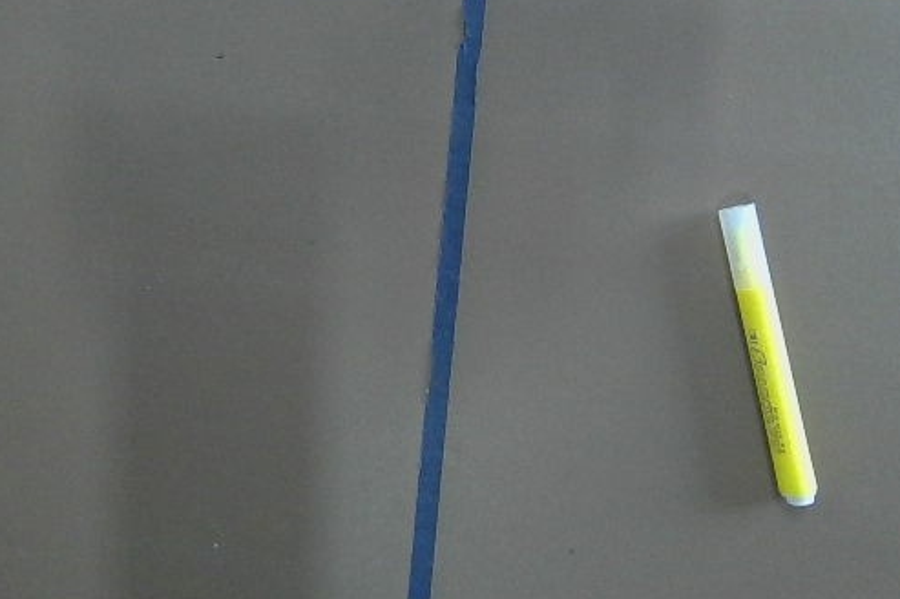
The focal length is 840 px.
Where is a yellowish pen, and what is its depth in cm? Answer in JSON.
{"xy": [742, 221], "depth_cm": 36.9}
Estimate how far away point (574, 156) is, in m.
0.37
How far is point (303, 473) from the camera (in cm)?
37.8
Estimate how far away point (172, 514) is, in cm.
37.9
